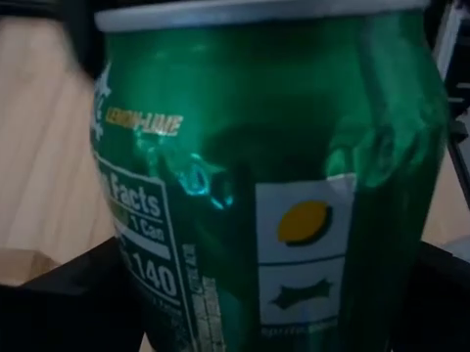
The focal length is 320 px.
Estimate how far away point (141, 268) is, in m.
0.06
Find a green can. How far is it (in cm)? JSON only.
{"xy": [263, 176], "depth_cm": 4.9}
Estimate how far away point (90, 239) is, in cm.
37.4
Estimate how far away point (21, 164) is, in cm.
40.9
